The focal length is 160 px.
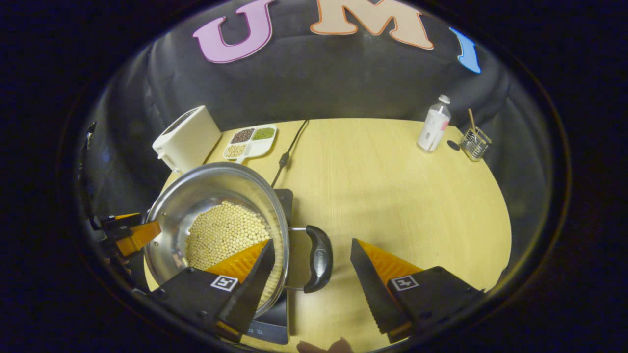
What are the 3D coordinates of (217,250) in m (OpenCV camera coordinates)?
(-0.152, 0.123, 0.189)

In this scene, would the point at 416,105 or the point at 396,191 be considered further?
the point at 416,105

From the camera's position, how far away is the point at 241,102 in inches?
15.96

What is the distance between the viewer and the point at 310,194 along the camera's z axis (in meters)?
0.32

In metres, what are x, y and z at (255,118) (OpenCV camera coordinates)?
(-0.205, -0.242, 0.478)

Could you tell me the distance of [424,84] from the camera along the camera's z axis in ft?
1.04

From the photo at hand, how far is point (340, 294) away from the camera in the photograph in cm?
18.9

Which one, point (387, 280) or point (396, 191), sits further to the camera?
point (396, 191)

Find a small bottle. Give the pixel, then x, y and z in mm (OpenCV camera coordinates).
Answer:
(433,125), at (293, -155, 284)

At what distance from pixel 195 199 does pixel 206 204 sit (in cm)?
2.5

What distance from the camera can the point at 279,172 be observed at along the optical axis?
1.068ft

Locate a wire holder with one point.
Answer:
(474, 142)

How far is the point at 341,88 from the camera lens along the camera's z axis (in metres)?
0.39

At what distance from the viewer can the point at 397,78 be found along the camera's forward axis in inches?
12.86

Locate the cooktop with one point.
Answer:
(285,195)

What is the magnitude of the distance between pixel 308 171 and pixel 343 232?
0.562 ft

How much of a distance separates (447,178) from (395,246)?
0.815 ft

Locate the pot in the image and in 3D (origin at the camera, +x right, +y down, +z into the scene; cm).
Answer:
(206,190), at (-18.8, 2.0, 22.7)

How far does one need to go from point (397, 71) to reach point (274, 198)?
494mm

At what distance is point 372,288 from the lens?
0.08 metres

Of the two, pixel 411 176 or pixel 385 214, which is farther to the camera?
pixel 411 176
